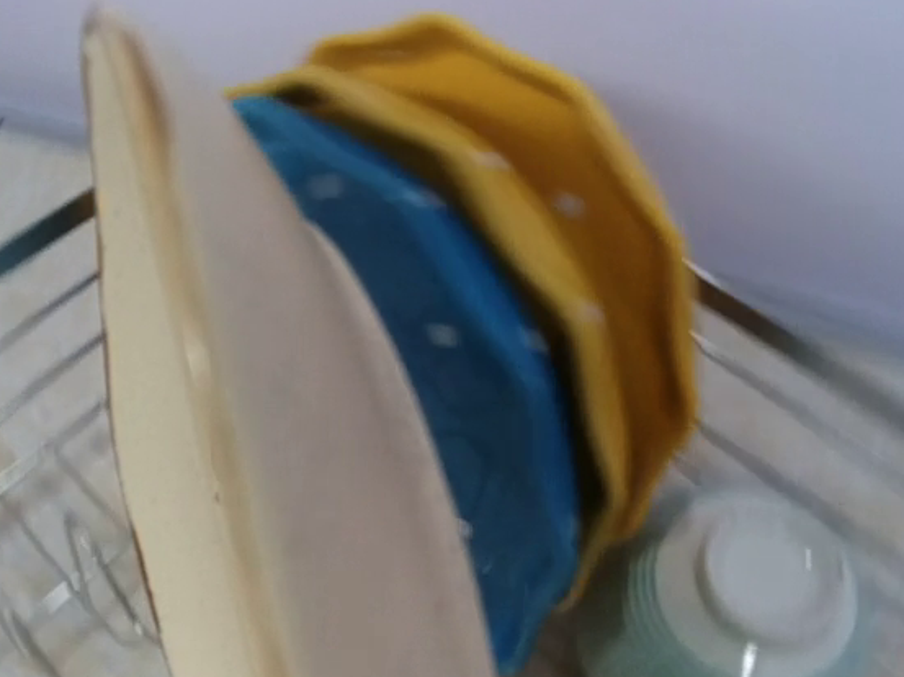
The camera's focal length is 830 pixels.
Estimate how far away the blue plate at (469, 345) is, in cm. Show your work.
Actual size ≈ 12.9 cm
Edge pixels: (346, 134), (563, 594)
Size in pixels = √((563 − 346)² + (594 − 134)²) = 509 px
Distance = focal length × actual size / size in pixels = 830 × 12.9 / 509 = 21.0 cm
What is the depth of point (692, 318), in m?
0.221
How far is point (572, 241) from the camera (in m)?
0.241
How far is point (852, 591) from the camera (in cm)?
26.2
